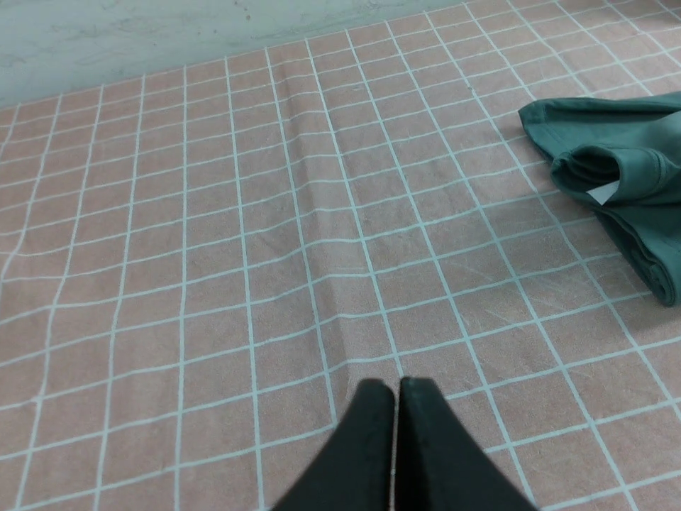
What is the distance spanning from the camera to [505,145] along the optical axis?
1.816 ft

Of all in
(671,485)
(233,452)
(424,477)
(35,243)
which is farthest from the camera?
(35,243)

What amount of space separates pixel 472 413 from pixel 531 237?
0.507 ft

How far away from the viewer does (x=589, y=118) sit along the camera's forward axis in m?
0.545

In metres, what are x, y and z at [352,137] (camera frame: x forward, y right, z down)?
(0.604, 0.011, -0.111)

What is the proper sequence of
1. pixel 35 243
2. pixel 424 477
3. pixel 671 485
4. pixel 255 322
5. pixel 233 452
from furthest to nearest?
1. pixel 35 243
2. pixel 255 322
3. pixel 233 452
4. pixel 671 485
5. pixel 424 477

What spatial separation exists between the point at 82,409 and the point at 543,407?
0.294 metres

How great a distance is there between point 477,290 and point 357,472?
37.1cm

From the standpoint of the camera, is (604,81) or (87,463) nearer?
(87,463)

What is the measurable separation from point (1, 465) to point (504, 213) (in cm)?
38.2

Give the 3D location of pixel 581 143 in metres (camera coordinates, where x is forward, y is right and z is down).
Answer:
(0.526, 0.201, -0.094)

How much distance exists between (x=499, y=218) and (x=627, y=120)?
158 mm

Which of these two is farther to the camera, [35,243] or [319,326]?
[35,243]

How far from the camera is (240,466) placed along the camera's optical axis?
37.9cm

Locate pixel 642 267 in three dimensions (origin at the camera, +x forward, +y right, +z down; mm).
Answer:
(417, 201, 8)

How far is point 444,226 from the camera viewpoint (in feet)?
1.617

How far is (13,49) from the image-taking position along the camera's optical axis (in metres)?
0.749

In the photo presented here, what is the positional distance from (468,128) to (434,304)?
0.214 metres

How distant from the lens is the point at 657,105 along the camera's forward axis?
0.530 meters

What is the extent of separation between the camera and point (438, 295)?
0.444 meters

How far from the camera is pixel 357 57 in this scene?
2.346ft

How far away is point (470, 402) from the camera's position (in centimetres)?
37.9

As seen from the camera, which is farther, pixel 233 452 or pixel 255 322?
pixel 255 322
